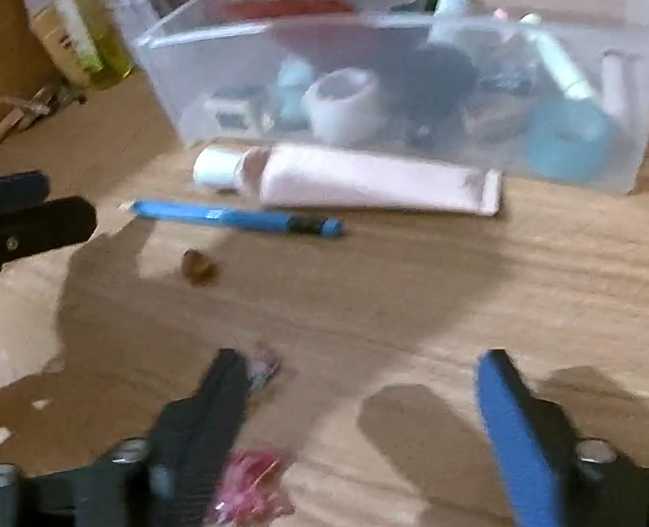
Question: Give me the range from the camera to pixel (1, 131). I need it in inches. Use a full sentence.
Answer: In camera coordinates, pixel (1, 131) has a depth of 16.5 inches.

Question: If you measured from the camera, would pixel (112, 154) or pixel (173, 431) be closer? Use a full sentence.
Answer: Comparing pixel (112, 154) with pixel (173, 431), the nearer to the camera is pixel (173, 431).

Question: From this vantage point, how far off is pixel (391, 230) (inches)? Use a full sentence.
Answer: Pixel (391, 230) sits 7.5 inches from the camera.

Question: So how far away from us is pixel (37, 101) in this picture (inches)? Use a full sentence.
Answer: Looking through the camera, pixel (37, 101) is about 16.9 inches away.

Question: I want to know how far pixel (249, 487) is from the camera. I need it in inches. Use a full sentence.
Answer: The image puts pixel (249, 487) at a depth of 5.2 inches.

